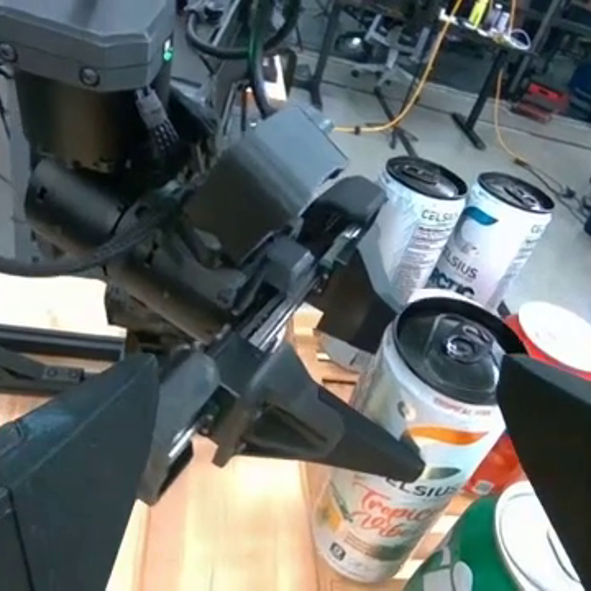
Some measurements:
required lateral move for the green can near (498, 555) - Right
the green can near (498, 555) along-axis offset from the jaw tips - 0.045 m
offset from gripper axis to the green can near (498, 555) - Right by 0.061 m, down by 0.096 m
